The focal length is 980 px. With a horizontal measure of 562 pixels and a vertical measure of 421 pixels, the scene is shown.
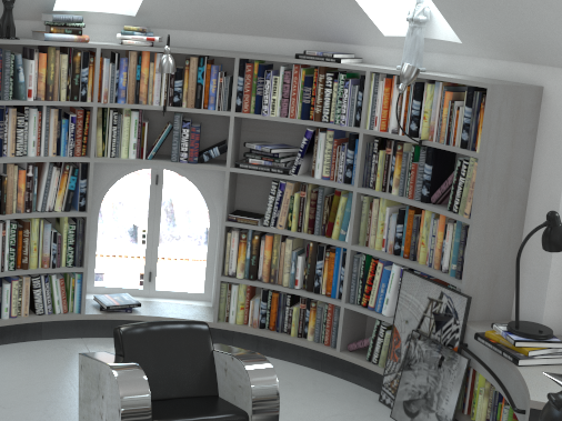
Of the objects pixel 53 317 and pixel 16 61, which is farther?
pixel 53 317

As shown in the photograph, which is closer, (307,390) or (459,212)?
(459,212)

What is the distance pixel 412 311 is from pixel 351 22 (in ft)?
6.14

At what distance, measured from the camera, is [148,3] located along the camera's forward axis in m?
6.53

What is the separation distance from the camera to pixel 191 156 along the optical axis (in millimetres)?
6708

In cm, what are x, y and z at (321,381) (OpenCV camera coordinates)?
(26, 112, 655)

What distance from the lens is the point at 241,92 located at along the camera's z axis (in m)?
6.63

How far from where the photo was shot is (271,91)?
6577mm

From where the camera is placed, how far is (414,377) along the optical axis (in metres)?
5.98

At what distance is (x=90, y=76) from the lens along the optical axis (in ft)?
21.2

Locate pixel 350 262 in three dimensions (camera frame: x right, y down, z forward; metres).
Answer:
(0.44, 0.34, 6.51)

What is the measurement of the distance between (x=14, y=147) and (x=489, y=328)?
3166mm

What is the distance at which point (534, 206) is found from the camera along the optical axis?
18.9ft

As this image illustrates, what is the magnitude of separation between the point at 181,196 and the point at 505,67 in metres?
27.3

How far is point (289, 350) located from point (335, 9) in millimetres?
2311

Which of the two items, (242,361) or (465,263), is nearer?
(242,361)

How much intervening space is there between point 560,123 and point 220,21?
2395 mm

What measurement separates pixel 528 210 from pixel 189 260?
27.9 m

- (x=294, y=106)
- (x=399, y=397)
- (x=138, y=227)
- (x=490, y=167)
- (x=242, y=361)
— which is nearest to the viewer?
(x=242, y=361)

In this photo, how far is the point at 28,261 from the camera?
654 centimetres

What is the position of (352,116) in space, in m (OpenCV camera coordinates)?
(0.45, -0.61, 6.38)

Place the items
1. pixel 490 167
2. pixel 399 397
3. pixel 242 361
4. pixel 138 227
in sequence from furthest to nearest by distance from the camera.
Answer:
pixel 138 227, pixel 399 397, pixel 490 167, pixel 242 361

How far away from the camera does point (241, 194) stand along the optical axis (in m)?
7.05
